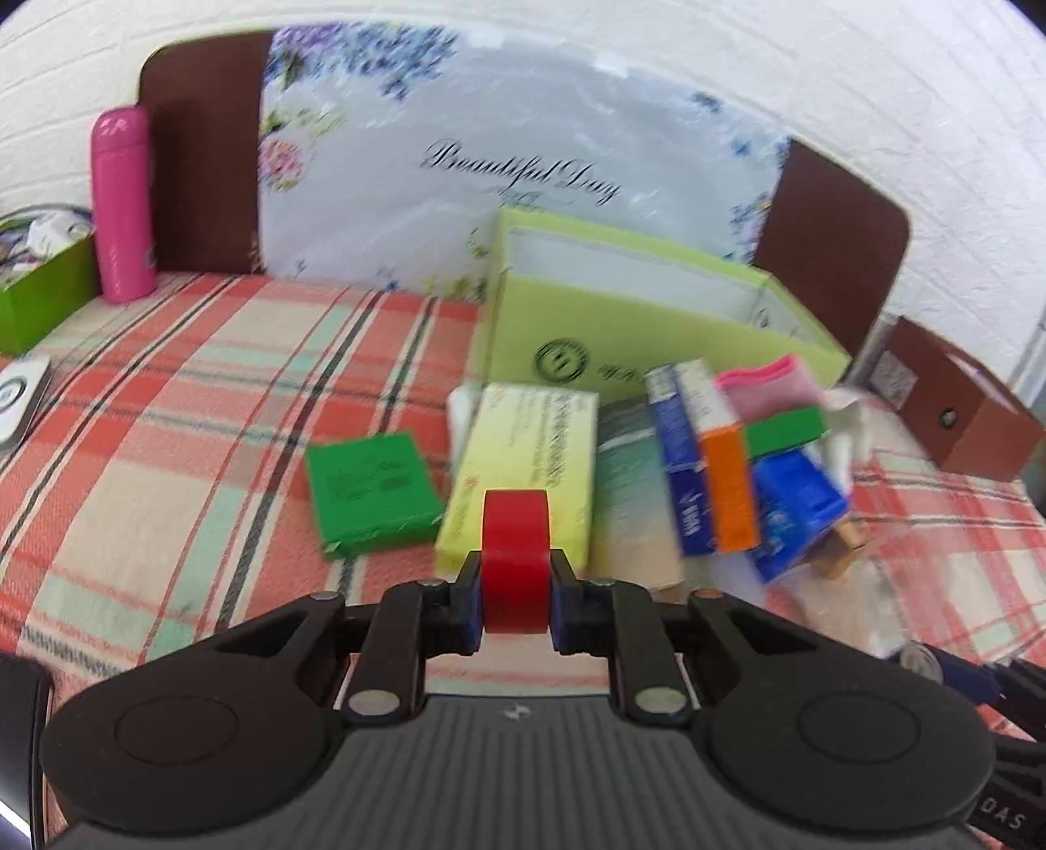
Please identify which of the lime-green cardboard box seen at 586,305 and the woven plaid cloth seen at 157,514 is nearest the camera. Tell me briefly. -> I'd say the woven plaid cloth.
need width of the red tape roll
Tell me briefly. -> Probably around 1.7 cm.
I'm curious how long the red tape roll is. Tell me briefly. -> It comes to about 4.0 cm.
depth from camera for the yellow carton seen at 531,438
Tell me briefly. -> About 25.6 cm.
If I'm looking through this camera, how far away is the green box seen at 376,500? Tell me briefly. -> Looks like 21.9 cm.
